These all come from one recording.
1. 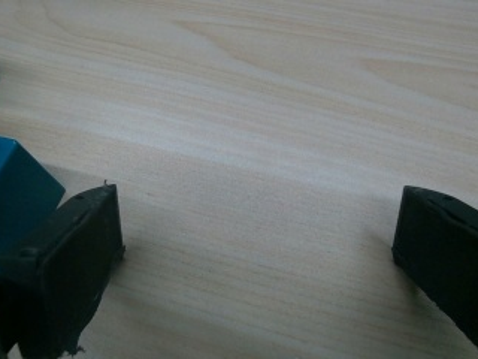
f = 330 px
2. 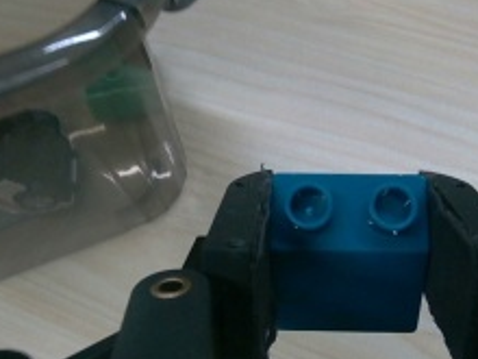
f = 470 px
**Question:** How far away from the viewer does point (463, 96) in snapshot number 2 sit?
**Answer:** Estimated at 23.8 centimeters.

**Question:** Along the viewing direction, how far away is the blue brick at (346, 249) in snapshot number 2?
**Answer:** It's 8.7 centimeters away.

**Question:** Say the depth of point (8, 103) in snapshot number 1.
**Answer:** About 12.7 centimeters.

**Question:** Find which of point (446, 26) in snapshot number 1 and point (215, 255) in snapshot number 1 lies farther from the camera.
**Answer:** Point (446, 26) in snapshot number 1 is deeper.

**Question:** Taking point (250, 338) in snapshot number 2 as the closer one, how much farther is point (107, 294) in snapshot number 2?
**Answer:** The gap is 14.4 centimeters.

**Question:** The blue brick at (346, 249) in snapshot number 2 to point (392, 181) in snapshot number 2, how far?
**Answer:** It's about 1.6 centimeters.

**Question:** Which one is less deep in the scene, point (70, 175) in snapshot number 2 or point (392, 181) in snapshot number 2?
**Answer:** Should be point (392, 181) in snapshot number 2.

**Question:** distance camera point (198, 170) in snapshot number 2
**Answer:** 24.0 centimeters.

